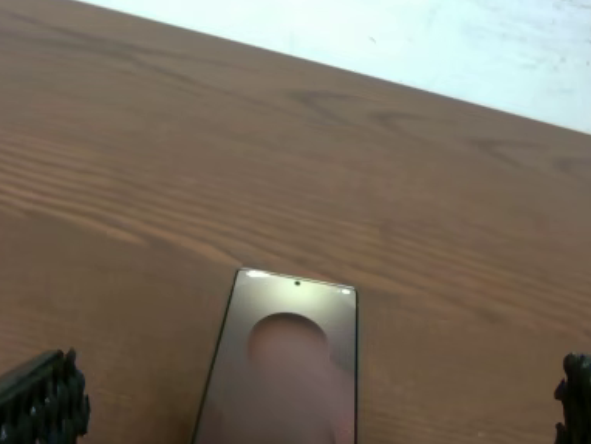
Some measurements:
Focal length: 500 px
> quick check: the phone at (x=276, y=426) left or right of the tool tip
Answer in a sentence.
To grasp the phone at (x=276, y=426), the jaws have to slide left.
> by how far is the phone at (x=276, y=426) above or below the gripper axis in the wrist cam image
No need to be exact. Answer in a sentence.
From the hand camera's perspective, the phone at (x=276, y=426) is offset from the gripper centerline by 14 centimeters down.
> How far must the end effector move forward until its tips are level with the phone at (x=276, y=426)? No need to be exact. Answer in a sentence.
Along the gripper's pointing direction, the phone at (x=276, y=426) lies ahead of the fingertips by 10 centimeters.
